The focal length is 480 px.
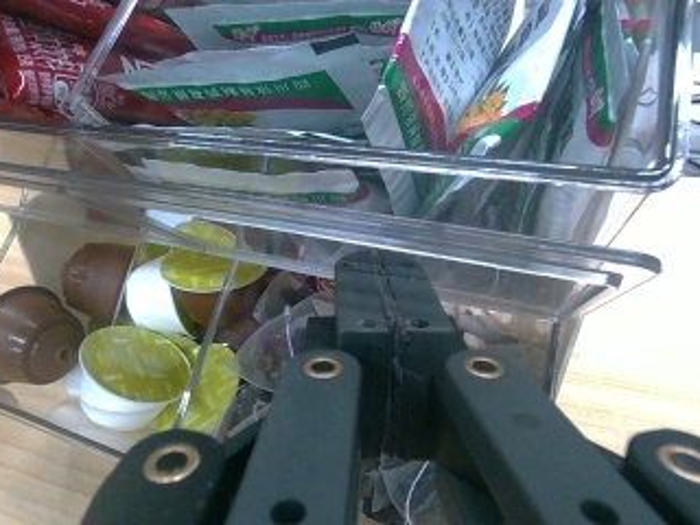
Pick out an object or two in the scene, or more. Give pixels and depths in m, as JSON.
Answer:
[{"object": "crumpled wrapper", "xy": [281, 337], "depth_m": 0.214}]

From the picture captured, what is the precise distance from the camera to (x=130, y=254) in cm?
25.6

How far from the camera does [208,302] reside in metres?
0.219

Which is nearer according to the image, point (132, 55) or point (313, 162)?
point (313, 162)

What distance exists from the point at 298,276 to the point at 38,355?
0.433ft

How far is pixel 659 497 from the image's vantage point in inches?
2.05

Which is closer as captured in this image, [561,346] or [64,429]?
[561,346]

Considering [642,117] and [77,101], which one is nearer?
[642,117]

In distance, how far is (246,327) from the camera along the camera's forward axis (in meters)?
0.221

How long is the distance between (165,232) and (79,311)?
105 mm

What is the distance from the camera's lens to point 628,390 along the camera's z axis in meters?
0.270

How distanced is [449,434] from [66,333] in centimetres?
22.7

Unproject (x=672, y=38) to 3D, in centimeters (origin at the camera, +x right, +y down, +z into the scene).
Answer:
(5.9, -4.1, 8.9)

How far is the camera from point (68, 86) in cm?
11.4

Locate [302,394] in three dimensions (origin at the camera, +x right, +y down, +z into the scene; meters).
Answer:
(-0.007, 0.019, 0.067)

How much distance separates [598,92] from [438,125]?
37 mm

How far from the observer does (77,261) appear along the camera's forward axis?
0.817 ft

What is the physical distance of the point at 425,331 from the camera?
82mm
